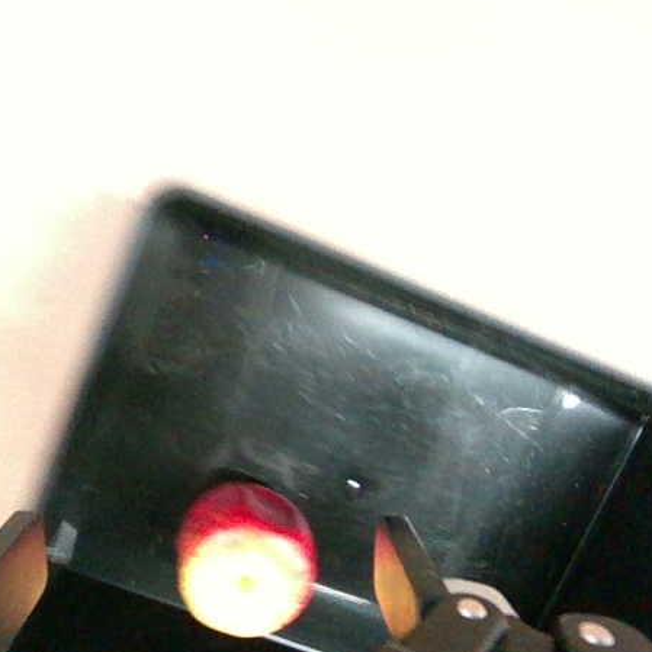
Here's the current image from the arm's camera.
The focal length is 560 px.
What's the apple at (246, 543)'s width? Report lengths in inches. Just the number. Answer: 2.8
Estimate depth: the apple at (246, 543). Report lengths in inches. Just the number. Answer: 10.8
